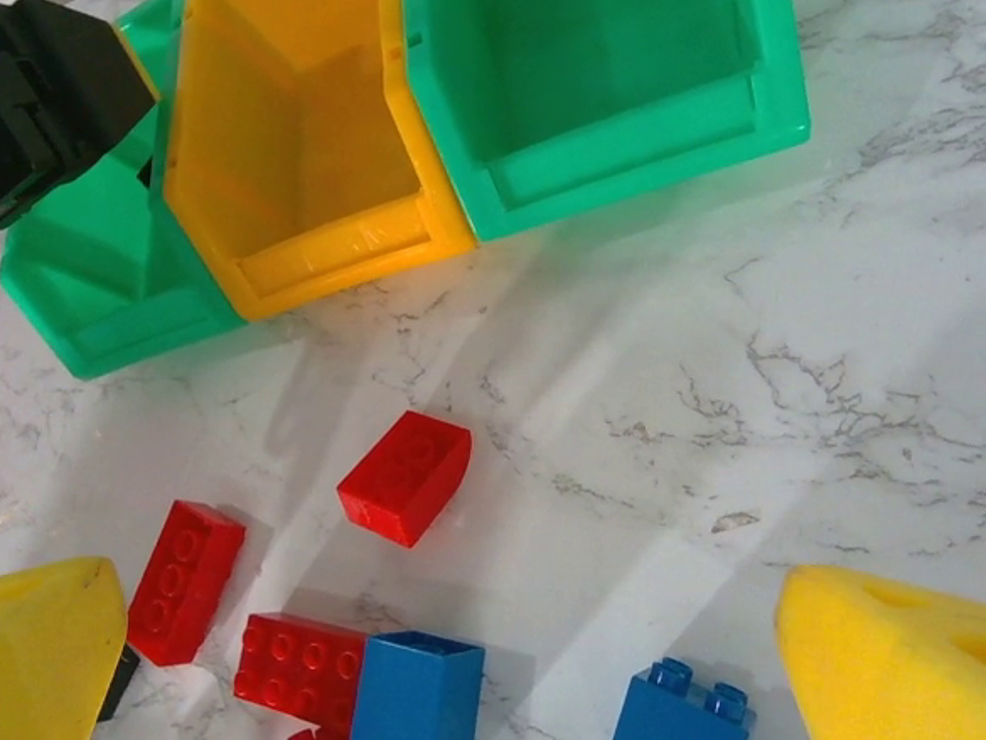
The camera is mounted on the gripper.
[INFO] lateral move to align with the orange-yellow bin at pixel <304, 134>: left 8 cm
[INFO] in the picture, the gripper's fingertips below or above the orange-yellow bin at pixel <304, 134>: below
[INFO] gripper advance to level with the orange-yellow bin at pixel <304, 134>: 32 cm
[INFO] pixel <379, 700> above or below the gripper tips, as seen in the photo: below
